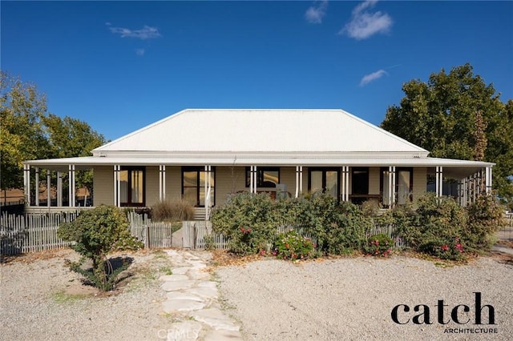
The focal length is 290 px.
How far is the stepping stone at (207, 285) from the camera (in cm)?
589.3
